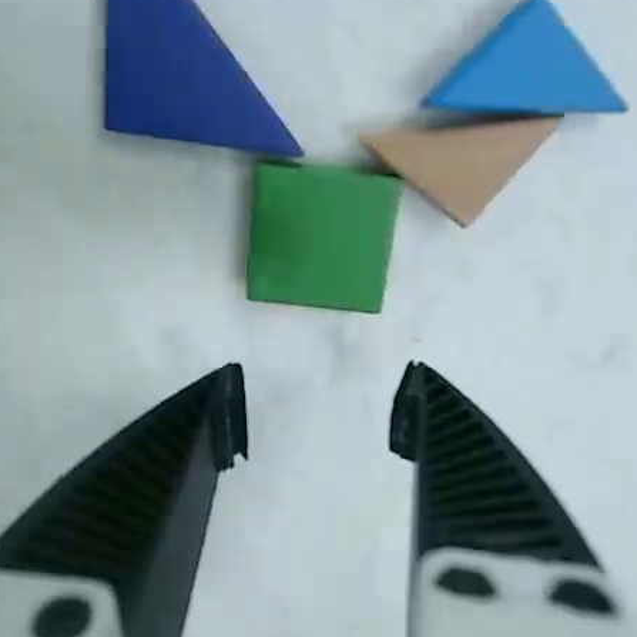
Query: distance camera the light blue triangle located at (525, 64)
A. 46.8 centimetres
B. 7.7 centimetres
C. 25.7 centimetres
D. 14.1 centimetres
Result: D
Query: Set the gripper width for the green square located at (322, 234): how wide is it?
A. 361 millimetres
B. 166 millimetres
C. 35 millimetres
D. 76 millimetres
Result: C
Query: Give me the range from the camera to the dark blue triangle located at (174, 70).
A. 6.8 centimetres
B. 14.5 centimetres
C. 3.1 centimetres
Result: B
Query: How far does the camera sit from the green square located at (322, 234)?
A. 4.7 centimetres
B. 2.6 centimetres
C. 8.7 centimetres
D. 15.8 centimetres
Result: D
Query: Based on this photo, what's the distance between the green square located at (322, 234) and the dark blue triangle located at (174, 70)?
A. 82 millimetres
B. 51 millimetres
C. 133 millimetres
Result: B
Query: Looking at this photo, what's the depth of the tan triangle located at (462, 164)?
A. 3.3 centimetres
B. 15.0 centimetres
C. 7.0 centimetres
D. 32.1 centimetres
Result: B
